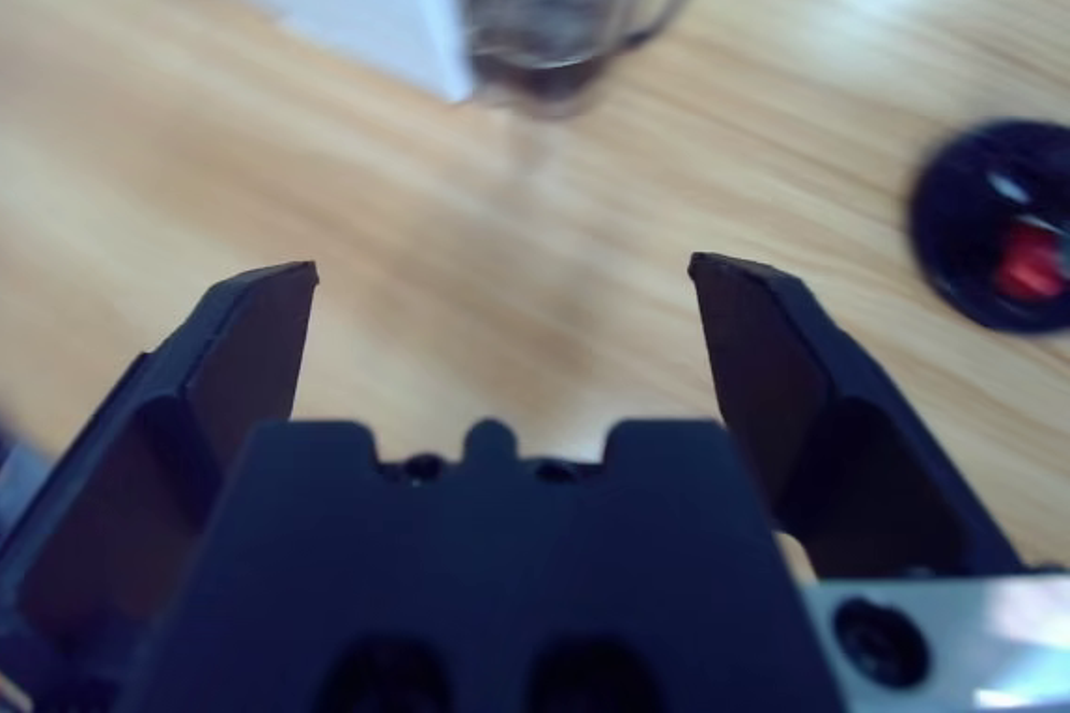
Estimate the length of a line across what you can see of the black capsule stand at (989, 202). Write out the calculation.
Actual size ≈ 10.1 cm
Opposite edges: (989, 124), (989, 327)
Size in pixels = 327 - 124 = 203 px
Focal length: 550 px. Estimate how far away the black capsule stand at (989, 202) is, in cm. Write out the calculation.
Depth = focal length × actual size / size in pixels = 550 × 10.1 / 203 = 27.4 cm
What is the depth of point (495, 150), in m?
0.30
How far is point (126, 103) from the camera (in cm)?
32.8
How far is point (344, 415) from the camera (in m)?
0.28
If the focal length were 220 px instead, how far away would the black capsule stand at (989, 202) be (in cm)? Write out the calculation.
Depth = focal length × actual size / size in pixels = 220 × 10.1 / 203 = 10.9 cm
